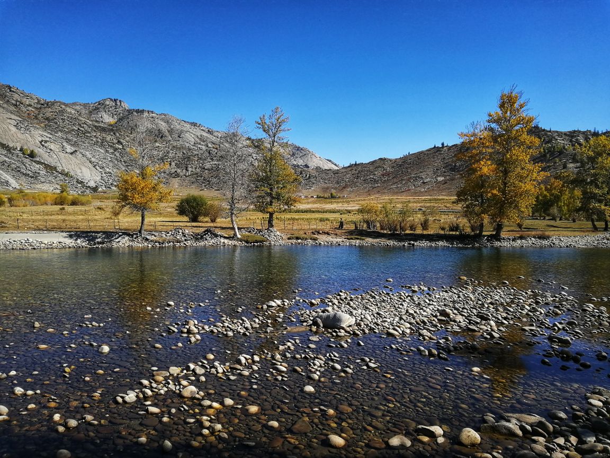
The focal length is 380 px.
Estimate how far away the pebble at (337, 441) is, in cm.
731.2
